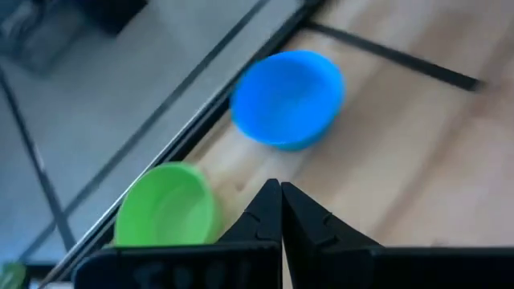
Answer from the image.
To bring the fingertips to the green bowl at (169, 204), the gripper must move 12.3 centimetres left, 12.2 centimetres down and 18.3 centimetres forward.
